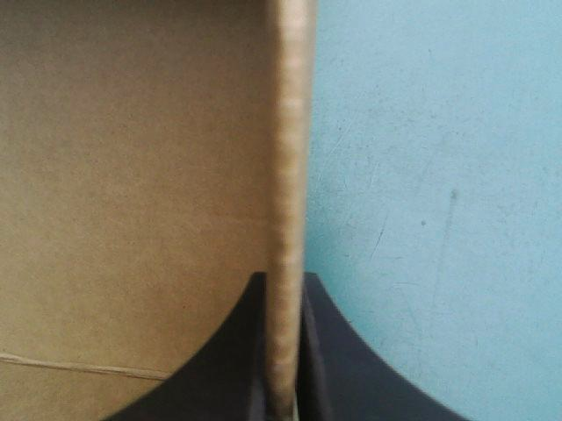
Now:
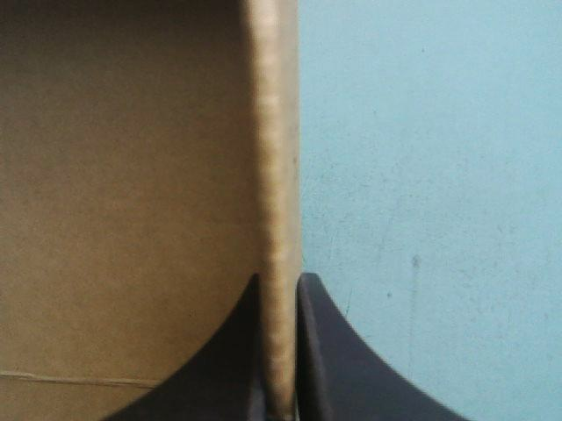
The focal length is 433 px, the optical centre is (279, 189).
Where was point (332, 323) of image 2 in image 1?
on the gripper
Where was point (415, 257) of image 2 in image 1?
[454, 191]
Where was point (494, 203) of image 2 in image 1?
[543, 144]
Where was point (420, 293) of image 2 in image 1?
[454, 224]
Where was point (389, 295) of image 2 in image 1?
[424, 223]
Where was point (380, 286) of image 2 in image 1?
[416, 215]
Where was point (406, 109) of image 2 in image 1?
[462, 47]
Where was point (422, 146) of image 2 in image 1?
[475, 85]
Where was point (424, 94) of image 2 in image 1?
[484, 33]
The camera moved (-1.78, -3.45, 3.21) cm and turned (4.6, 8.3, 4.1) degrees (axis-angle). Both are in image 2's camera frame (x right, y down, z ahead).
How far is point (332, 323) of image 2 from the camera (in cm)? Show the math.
Same point in image 1: it moves with the camera, so can't triangulate
Depth by eye: about 9.2 cm
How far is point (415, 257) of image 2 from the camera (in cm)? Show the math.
Same point in image 1: (454, 191)
Lens distortion: small
With the camera's turn undone = (454, 191) rotated by (-4.6, -8.3, -4.1) degrees = (386, 215)
Parallax in y = 215 - 257 = -42 px
Pixels from centre = 215 - 189 = 26 px
Depth = (focal length * move down - pixels from centre * move ahead) / parallax = (433 * (-3.45) - 26 * 3.21) / (-42) = (-1493.85 - 83.46) / (-42) = -1577.31 / (-42) = 37.6 cm
